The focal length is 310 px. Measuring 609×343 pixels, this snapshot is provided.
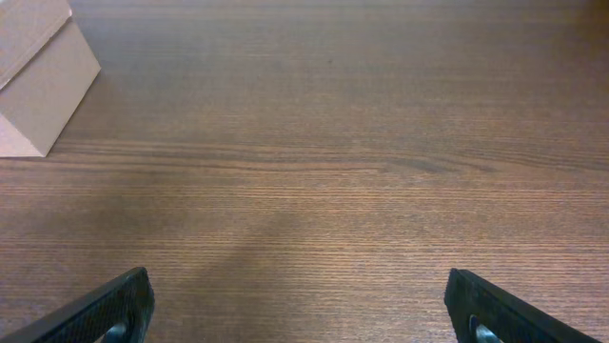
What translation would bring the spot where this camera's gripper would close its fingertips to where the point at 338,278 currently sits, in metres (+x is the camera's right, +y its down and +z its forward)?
(0.025, 0.038, 0.114)

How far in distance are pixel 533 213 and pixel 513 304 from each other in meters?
0.221

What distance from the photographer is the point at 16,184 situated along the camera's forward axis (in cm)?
25.1

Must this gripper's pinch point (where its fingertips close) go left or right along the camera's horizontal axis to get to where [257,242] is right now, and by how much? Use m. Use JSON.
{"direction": "left", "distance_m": 0.032}

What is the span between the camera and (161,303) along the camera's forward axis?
0.197 meters

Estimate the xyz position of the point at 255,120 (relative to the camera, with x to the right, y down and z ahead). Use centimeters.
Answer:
(-4.6, -4.9, 30.4)

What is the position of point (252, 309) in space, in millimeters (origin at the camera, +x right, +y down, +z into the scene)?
(-31, 88, 196)

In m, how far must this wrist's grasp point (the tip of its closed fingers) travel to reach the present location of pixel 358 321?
0.120

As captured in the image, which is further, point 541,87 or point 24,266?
point 541,87

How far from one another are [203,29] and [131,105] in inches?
6.40

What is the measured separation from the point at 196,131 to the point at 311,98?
0.122 m

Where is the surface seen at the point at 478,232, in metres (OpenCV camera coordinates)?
(0.134, 0.047, 0.233)

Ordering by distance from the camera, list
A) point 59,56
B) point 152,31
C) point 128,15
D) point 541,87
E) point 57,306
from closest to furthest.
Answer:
point 57,306
point 59,56
point 541,87
point 152,31
point 128,15

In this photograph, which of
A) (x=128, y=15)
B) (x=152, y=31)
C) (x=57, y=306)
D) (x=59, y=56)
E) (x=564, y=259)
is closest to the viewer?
(x=57, y=306)

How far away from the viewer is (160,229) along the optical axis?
0.229m

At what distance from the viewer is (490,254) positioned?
0.728 ft

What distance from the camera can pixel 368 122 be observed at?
30.5cm

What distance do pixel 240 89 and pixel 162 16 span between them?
0.208 m

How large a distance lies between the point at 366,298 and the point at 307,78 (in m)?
0.241

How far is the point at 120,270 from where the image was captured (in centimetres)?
21.0

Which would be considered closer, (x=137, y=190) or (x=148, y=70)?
(x=137, y=190)

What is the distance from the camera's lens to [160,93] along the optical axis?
32.6cm

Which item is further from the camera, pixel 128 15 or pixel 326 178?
pixel 128 15

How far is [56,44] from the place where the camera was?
0.279 m

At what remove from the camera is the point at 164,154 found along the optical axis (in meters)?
0.274

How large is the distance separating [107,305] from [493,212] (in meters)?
0.262

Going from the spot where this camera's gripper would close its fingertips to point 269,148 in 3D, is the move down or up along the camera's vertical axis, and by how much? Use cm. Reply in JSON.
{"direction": "up", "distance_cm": 5.5}
